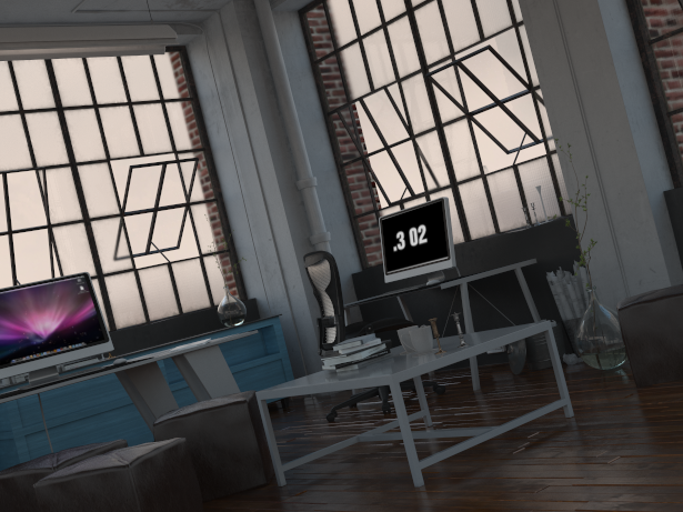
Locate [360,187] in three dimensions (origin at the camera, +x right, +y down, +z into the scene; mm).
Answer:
(158, -571, 8158)

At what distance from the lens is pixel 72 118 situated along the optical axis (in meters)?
7.85

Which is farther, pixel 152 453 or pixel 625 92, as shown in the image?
pixel 625 92

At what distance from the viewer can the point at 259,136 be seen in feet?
26.2

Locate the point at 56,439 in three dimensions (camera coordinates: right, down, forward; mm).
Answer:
(-1879, 1208, 6572)

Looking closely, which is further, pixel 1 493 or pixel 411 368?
pixel 1 493

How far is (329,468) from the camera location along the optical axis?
4.69 meters

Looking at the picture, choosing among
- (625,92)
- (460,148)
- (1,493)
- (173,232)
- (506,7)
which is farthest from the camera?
(173,232)

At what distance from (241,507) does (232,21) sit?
4.76 metres

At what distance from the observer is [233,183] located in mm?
8373

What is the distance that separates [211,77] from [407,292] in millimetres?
3087

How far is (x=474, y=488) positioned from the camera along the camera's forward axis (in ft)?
11.6

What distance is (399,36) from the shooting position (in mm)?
7520

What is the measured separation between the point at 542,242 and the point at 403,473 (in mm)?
2896

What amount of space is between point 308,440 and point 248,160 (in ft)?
10.2

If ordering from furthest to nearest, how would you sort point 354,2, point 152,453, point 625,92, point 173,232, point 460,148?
point 173,232 > point 354,2 > point 460,148 > point 625,92 > point 152,453

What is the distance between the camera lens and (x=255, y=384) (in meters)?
7.58

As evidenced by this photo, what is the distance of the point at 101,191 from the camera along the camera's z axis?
311 inches

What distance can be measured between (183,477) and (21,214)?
161 inches

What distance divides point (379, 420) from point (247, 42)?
11.7 feet

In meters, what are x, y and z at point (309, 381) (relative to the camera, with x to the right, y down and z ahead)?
(-0.14, 0.56, 4.41)

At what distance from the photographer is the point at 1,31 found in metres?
5.61

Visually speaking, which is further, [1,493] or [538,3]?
[538,3]
